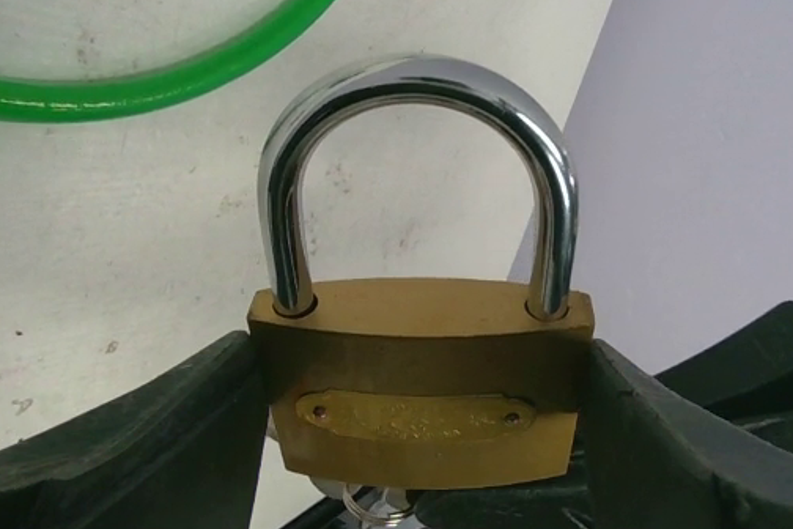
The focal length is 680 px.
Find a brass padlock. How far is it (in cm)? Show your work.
Pixel: (427, 369)
Opposite edges: (271, 273), (570, 273)
Size in pixels = 570 - 271 = 299 px
True size: about 5.5 cm
Distance = focal length * true size / size in pixels = 680 * 5.5 / 299 = 12.5 cm
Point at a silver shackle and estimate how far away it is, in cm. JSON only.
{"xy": [431, 81], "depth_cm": 10.9}
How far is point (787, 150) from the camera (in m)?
0.64
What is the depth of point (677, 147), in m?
0.68
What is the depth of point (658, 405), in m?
0.10
